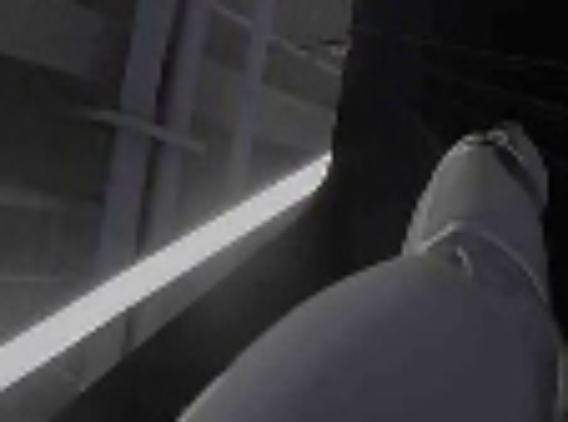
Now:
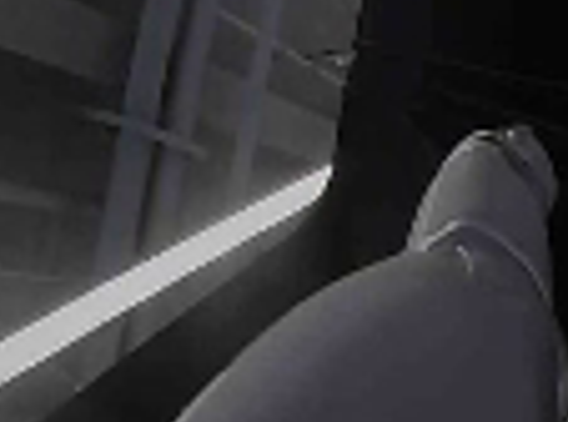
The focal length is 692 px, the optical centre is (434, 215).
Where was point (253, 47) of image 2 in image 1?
[248, 40]
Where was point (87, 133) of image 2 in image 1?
[85, 133]
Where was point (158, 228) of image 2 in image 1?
[158, 225]
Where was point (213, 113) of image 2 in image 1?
[210, 107]
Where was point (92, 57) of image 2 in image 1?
[88, 57]
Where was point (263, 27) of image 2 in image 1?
[258, 19]
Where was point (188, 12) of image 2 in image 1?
[182, 7]
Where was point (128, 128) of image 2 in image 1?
[125, 126]
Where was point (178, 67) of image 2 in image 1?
[174, 63]
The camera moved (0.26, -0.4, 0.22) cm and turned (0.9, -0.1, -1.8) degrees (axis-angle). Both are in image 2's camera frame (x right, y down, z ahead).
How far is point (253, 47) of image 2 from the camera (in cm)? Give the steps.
In image 1: (248, 40)
Lens distortion: too large to triangulate
Depth ~ 272.6 cm
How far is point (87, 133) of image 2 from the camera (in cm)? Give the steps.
In image 1: (85, 133)
Lens distortion: too large to triangulate
Depth ~ 226.3 cm
